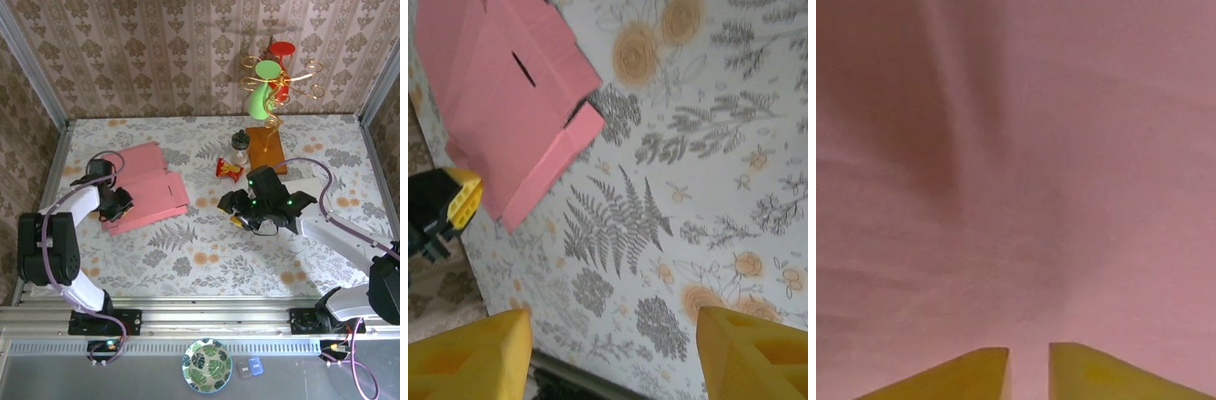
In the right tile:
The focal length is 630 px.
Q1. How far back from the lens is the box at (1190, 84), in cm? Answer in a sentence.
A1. The range from the camera to the box at (1190, 84) is 11.9 centimetres.

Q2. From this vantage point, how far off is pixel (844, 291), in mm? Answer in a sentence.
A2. Relative to the camera, pixel (844, 291) sits at a depth of 113 millimetres.

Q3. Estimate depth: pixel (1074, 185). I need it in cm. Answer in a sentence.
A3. The z-distance from the camera to pixel (1074, 185) is 12.0 centimetres.

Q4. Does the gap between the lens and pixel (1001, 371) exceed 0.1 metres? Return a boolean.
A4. false

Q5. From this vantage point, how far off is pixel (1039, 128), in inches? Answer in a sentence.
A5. The z-distance from the camera to pixel (1039, 128) is 4.4 inches.

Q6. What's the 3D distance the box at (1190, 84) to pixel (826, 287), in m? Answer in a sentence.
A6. distance from the box at (1190, 84) to pixel (826, 287) is roughly 0.078 metres

